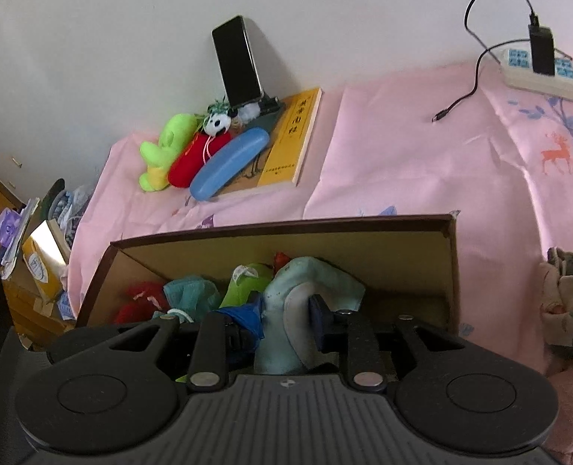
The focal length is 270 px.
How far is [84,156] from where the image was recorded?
79.6cm

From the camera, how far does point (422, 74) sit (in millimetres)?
364

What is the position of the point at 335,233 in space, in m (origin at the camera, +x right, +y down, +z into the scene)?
(0.027, 0.001, 0.152)

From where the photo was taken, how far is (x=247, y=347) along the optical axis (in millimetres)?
100

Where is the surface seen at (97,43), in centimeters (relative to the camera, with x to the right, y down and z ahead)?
(-44.3, -44.1, 41.6)

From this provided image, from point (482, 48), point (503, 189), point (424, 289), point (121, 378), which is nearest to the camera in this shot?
point (121, 378)

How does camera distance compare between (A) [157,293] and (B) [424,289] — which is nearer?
(B) [424,289]

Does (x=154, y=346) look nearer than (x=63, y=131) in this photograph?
Yes

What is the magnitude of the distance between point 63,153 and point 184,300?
1.063 metres

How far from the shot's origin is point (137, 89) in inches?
20.87

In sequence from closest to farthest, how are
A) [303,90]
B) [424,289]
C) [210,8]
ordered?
1. [424,289]
2. [210,8]
3. [303,90]

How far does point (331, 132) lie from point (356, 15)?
210 mm

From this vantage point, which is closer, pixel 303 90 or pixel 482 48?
pixel 482 48

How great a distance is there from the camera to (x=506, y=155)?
0.710 ft

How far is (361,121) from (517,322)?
12.70 inches

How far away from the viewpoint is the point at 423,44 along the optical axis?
335 millimetres

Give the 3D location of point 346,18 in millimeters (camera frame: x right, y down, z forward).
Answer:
(96, -341, 339)

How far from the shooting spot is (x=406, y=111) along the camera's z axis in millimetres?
333

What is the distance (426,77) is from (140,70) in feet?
1.908

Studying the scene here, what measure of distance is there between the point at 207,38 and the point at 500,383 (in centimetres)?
57.6

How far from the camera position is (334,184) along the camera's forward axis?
311mm

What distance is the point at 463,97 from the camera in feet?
0.962

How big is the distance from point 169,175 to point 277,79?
11.08 inches
